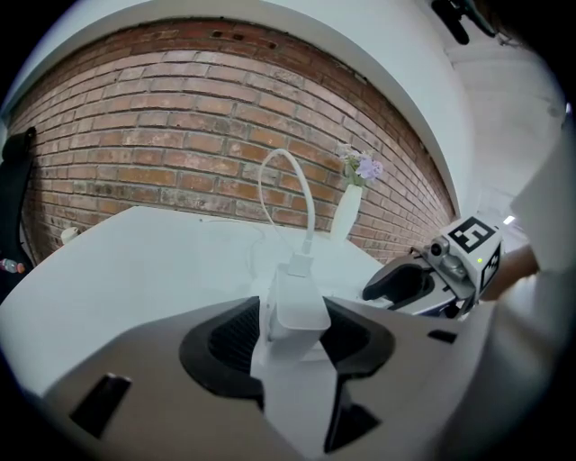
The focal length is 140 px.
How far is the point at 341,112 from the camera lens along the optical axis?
1.306 feet

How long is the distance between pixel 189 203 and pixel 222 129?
250 mm

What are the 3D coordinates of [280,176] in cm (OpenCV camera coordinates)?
(-2.5, -17.8, 43.0)

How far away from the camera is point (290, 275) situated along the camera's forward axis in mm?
110

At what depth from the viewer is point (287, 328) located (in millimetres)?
72

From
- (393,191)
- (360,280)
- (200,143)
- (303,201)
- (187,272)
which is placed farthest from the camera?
(393,191)

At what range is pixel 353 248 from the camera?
0.483m

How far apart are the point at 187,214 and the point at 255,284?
333 mm

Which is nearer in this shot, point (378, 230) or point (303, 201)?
point (303, 201)

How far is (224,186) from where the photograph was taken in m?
0.389

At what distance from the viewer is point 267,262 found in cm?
26.0

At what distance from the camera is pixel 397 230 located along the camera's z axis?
0.776 metres

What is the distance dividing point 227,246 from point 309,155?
0.388 meters

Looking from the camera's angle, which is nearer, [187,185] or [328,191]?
[187,185]

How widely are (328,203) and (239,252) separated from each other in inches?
15.80

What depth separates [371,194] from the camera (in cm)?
58.7

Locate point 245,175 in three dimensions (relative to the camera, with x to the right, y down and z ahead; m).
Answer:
(-0.133, -0.171, 0.395)
